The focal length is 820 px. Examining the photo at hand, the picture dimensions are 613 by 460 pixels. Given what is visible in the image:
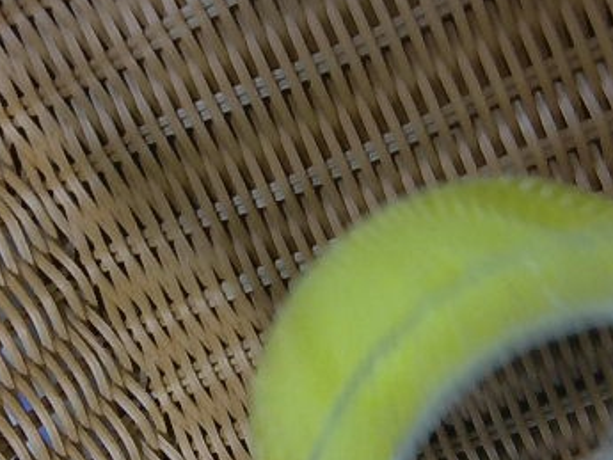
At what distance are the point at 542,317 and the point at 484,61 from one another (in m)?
0.084

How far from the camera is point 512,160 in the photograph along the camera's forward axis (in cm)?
20.8

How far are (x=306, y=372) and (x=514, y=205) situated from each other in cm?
5.1

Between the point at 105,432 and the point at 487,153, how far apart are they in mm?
120

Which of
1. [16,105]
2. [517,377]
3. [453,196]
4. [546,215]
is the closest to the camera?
[546,215]

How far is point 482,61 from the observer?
202mm

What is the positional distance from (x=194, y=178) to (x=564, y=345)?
108mm

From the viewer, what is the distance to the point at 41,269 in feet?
0.673

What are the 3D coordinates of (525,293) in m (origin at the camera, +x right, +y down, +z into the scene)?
(0.036, 0.011, 0.139)

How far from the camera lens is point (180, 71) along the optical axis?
0.663ft

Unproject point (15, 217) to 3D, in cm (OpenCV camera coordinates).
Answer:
(-7.3, -0.3, 20.2)

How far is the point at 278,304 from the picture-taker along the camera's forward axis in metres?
0.218

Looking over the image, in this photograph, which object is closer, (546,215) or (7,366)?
(546,215)

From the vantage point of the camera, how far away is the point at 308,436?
143mm

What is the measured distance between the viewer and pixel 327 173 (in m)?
0.209

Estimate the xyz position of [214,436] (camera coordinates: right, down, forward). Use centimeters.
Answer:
(-2.6, 5.8, 22.9)

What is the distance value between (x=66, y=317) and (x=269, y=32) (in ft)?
0.289

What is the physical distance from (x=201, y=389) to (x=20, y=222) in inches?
2.63

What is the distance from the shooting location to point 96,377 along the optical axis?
0.211 meters

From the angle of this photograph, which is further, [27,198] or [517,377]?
[517,377]

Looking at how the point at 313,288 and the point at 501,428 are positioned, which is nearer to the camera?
the point at 313,288

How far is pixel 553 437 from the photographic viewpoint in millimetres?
231

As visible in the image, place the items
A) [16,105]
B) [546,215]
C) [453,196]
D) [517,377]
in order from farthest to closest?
[517,377] > [16,105] > [453,196] > [546,215]
